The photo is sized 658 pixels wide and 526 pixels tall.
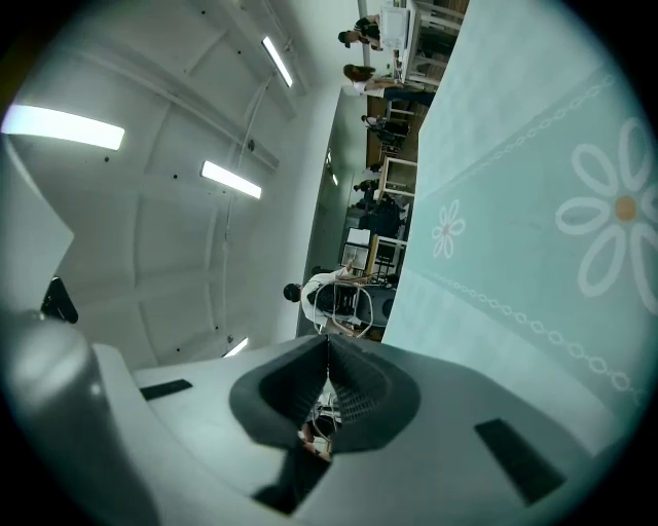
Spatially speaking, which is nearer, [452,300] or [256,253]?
[452,300]

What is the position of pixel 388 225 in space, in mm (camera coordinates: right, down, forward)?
(1075, -646, 2669)

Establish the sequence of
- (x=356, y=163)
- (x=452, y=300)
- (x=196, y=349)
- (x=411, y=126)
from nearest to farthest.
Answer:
(x=452, y=300) < (x=196, y=349) < (x=411, y=126) < (x=356, y=163)

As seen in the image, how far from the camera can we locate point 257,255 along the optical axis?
379.7 centimetres

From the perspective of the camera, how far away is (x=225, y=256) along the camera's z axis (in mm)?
2221

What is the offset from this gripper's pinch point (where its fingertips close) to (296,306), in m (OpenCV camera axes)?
(-0.792, 1.090, 3.680)

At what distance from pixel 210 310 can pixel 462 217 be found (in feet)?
13.126

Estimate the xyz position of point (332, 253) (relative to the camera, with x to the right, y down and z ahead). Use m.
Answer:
(0.175, -0.340, 6.543)

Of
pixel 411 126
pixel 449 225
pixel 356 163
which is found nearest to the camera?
pixel 449 225

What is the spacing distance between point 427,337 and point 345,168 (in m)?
6.947

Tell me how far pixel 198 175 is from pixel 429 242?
3.221 metres

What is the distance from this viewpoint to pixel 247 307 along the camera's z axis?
158.67 inches

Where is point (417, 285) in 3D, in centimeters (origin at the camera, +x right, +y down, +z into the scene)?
(28.7, 7.7, 45.8)

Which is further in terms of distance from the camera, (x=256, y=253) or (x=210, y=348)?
(x=256, y=253)

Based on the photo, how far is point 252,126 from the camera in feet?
7.900

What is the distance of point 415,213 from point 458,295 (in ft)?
1.480

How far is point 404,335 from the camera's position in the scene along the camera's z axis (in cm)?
45.7

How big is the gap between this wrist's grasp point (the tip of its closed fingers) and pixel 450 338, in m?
0.289

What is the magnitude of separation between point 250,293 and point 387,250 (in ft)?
11.988

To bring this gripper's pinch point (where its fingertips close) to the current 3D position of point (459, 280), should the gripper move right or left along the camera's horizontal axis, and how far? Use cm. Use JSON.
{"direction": "right", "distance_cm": 26.7}

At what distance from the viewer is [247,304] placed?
400.4 centimetres

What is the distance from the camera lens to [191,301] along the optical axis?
7.789 ft

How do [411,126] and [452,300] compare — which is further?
[411,126]

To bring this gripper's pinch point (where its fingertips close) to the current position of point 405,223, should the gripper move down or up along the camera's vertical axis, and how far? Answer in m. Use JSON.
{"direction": "up", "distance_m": 0.748}

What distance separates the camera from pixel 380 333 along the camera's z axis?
118.24 inches

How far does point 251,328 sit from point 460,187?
509.1cm

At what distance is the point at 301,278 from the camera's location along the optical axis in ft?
12.095
